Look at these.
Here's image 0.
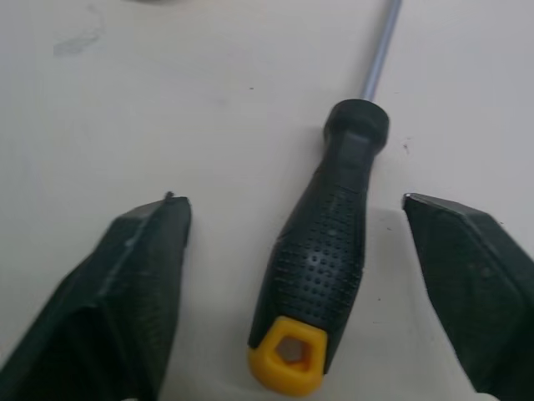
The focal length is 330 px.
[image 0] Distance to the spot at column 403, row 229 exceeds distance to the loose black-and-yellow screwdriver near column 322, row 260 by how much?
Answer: about 2.3 centimeters
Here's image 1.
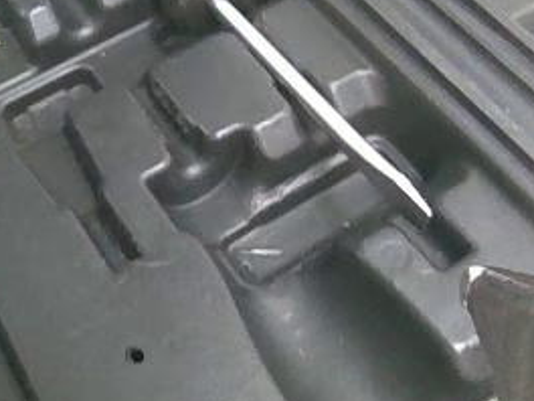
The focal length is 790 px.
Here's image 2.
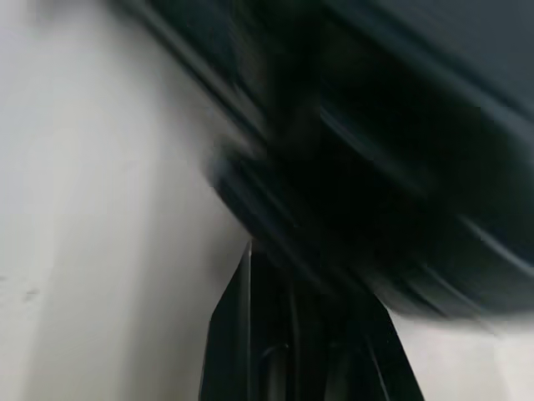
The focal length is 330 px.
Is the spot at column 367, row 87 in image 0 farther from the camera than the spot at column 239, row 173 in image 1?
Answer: no
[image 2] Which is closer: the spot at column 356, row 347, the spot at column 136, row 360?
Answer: the spot at column 356, row 347
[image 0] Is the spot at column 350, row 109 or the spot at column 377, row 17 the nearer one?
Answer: the spot at column 350, row 109
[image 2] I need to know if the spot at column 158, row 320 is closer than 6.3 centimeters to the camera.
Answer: no
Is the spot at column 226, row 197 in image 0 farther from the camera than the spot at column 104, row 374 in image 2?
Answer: yes
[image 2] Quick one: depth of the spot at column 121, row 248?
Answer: about 9.4 centimeters
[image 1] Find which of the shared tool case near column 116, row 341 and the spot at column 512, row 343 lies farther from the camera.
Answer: the shared tool case near column 116, row 341
